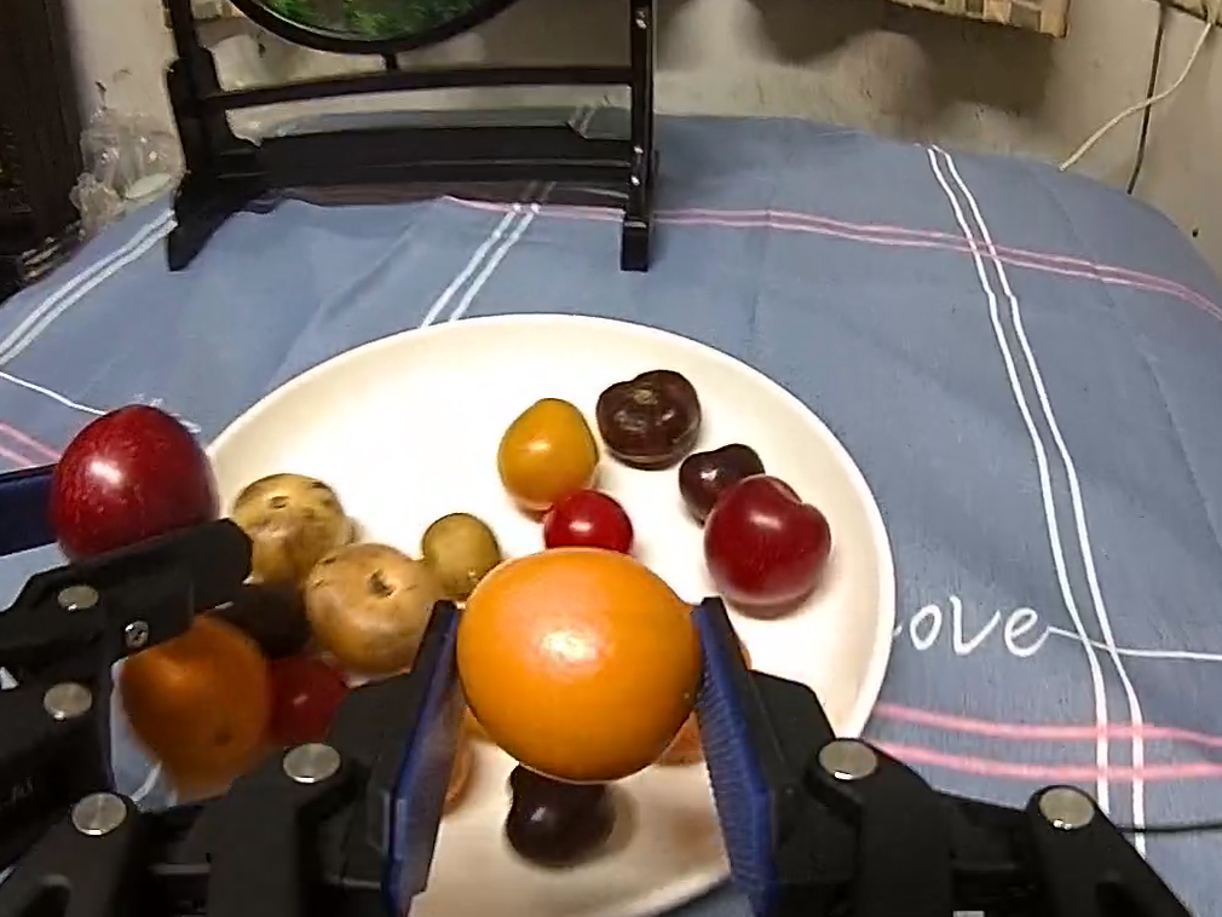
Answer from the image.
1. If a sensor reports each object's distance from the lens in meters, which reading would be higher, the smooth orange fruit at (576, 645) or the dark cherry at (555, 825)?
the dark cherry
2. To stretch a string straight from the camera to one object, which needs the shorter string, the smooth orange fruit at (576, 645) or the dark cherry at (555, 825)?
the smooth orange fruit
